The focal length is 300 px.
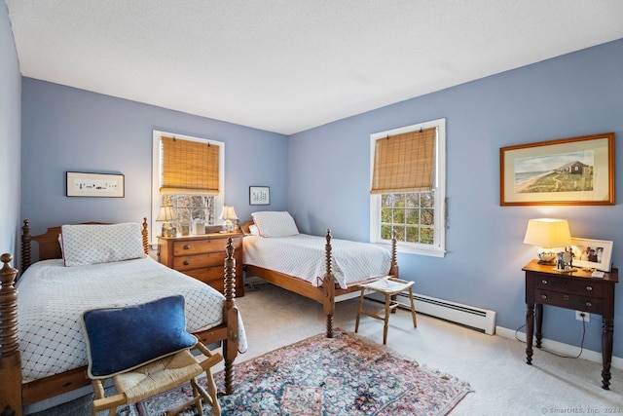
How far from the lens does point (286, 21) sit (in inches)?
84.6

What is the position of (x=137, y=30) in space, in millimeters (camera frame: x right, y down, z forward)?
(-1297, -1323, 2252)

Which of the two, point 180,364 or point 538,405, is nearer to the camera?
point 180,364

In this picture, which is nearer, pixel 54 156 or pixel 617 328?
pixel 617 328

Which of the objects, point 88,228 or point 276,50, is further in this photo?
point 88,228

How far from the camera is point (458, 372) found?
2.27m

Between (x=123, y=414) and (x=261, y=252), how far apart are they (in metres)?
2.37

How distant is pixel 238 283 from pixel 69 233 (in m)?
2.03

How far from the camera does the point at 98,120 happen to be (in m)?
3.54

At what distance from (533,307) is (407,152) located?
2047 mm

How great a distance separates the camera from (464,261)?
3.21m

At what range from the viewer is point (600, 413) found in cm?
183

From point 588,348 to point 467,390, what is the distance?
1.30 m

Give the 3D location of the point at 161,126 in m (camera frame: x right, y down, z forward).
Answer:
(-2.00, -1.09, 4.02)

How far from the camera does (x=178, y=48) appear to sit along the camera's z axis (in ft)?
8.20

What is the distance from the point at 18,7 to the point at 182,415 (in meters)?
2.84

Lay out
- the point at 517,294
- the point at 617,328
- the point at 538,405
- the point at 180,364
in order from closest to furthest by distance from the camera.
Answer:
the point at 180,364 < the point at 538,405 < the point at 617,328 < the point at 517,294

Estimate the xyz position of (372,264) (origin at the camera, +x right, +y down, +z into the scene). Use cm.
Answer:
(68, 63, 336)

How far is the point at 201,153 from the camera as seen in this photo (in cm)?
436

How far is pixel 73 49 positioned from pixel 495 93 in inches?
152

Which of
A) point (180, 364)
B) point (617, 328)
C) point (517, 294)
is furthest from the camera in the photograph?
point (517, 294)

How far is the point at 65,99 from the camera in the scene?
3.33m

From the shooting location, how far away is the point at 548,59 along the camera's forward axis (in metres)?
2.68
